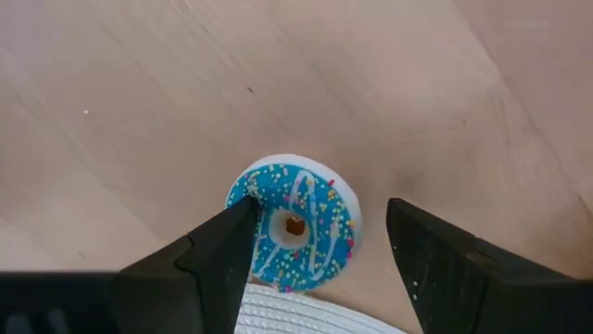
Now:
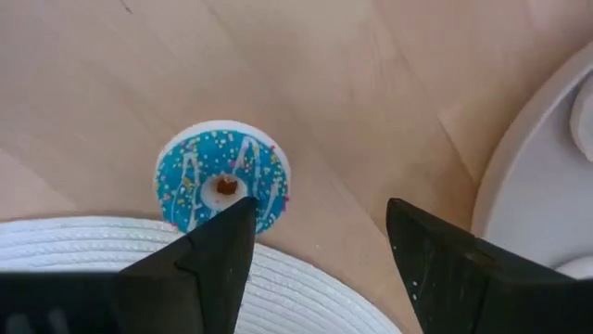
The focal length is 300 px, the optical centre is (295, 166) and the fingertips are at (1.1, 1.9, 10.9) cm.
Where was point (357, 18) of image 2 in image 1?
[479, 82]
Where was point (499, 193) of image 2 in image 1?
out of view
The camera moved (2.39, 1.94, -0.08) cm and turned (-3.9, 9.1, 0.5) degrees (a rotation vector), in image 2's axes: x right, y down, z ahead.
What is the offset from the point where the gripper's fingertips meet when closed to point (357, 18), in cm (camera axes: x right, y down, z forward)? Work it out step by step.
Match in image 1: (479, 82)
Lens distortion: small
With the camera's turn undone = (479, 82) rotated by (3.9, -9.1, -0.5) degrees = (421, 66)
Parallax in x = 421 - 357 = 64 px
Pixels from centre = 421 - 295 = 126 px
Depth = (focal length * move right - pixels from centre * move ahead) / parallax = (300 * 2.39 - 126 * (-0.08)) / 64 = (717 - (-10.08)) / 64 = 727.08 / 64 = 11.4 cm
Right of the camera = (x - centre x) * depth / focal length = (357 - 295) * 11.4 / 300 = 2.4 cm
Down from the camera = (y - centre y) * depth / focal length = (18 - 166) * 11.4 / 300 = -5.6 cm
Offset = (right, down, depth) - fingertips = (2.4, -5.6, 11.4) - (1.1, 1.9, 10.9) = (1.3, -7.5, 0.5) cm
Between the fingers? no
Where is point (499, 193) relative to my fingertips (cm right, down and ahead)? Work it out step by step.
Match in image 1: out of view, so can't triangulate
Depth by eye ~ 11.6 cm
Right of the camera = (x - centre x) * depth / focal length = (499 - 295) * 11.6 / 300 = 7.9 cm
Down from the camera = (y - centre y) * depth / focal length = (193 - 166) * 11.6 / 300 = 1.0 cm
Offset = (right, down, depth) - fingertips = (7.9, 1.0, 11.6) - (1.1, 1.9, 10.9) = (6.8, -0.9, 0.7) cm
Between the fingers? no
